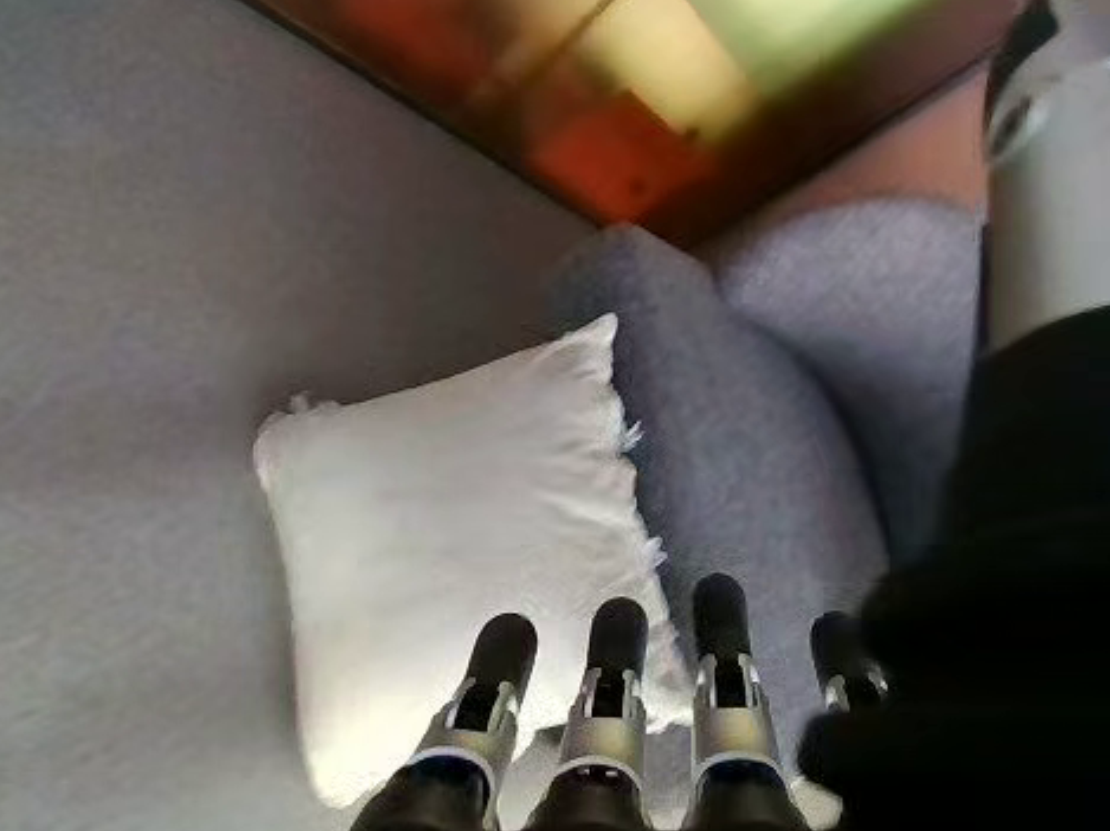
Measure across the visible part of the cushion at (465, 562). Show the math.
Real size ≈ 33.6 cm
Opposite edges: (289, 597), (642, 527)
Apparent size = sqrt((642 - 289)^2 + (597 - 527)^2) = 360 px
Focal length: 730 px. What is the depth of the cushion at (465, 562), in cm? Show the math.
Depth = focal length * real size / apparent size = 730 * 33.6 / 360 = 68.1 cm
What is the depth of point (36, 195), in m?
0.692
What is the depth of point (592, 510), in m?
0.655
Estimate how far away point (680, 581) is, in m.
0.710
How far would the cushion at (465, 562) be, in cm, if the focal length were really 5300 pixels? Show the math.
Depth = focal length * real size / apparent size = 5300 * 33.6 / 360 = 494.7 cm
